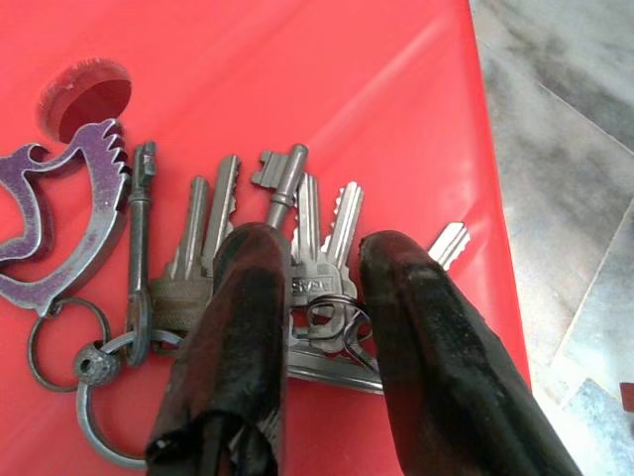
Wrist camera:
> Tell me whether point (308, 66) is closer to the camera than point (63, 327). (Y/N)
N.
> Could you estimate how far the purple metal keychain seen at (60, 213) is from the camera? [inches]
4.6
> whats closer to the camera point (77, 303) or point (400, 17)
point (77, 303)
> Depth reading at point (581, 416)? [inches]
19.5
